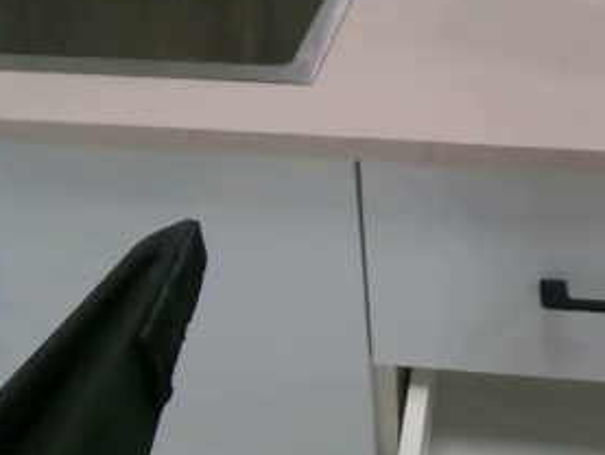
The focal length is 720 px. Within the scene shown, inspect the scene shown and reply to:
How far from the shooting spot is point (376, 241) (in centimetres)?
52.8

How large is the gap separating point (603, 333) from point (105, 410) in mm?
517

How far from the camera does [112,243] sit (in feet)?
1.934

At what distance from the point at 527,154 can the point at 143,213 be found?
0.288m

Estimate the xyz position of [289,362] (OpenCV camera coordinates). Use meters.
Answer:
(-0.010, 0.119, 0.631)

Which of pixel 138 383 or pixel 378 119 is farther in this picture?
pixel 378 119

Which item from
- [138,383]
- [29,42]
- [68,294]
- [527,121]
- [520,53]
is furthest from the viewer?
[29,42]

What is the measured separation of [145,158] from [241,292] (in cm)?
13.2

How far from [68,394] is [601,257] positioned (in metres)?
0.466

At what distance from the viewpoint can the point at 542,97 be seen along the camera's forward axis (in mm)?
485

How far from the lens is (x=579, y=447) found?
0.707 meters

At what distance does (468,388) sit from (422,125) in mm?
413

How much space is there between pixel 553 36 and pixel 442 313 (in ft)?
0.796

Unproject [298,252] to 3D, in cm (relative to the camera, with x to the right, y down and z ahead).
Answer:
(-0.1, 2.0, 55.1)

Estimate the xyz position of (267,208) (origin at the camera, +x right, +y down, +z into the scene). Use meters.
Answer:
(-0.023, -0.012, 0.532)

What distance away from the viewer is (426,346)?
22.99 inches

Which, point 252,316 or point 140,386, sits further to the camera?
point 252,316

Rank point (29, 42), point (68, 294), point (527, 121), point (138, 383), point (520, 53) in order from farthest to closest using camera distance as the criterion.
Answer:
point (29, 42)
point (68, 294)
point (520, 53)
point (527, 121)
point (138, 383)

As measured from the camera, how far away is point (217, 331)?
62.7 cm

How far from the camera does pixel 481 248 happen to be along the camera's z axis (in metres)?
0.510

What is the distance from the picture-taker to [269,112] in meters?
0.497

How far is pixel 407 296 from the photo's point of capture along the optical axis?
0.554 meters

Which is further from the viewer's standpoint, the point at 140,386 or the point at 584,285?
the point at 584,285
